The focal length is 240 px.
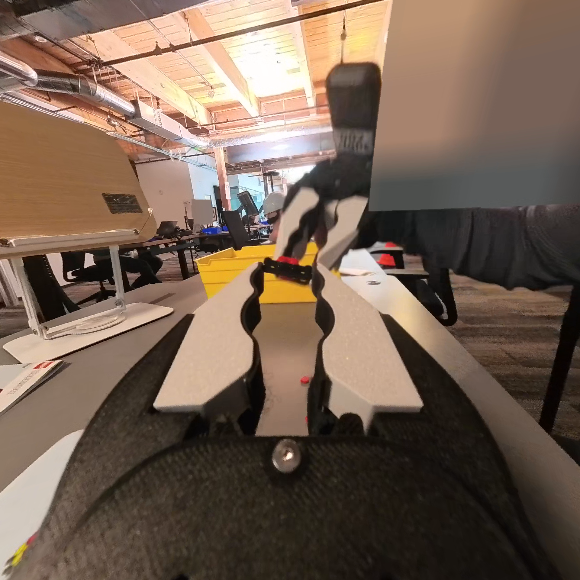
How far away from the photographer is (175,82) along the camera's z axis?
4502mm

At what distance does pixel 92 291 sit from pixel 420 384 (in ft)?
15.156

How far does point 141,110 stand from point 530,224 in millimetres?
5438

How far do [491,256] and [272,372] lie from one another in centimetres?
30.5

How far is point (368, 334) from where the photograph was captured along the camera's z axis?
0.280ft

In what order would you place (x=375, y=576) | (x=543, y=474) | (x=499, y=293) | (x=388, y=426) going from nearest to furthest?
(x=375, y=576) → (x=388, y=426) → (x=543, y=474) → (x=499, y=293)

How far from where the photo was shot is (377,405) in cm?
6.3

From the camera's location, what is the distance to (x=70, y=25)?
2.093m

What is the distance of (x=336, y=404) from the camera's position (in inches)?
2.83

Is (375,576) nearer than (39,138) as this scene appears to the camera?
Yes

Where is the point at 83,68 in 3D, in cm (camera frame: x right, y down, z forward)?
(-325.9, -350.2, 384.6)

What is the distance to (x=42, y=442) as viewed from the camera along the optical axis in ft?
0.684

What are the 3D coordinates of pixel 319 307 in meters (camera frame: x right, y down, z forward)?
(0.013, 0.008, 0.108)

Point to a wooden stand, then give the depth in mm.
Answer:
[62,175], 416 mm

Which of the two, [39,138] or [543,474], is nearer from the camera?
[543,474]

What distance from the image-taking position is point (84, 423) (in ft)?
0.739

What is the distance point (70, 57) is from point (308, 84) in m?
3.654

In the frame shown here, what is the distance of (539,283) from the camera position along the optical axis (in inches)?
12.16
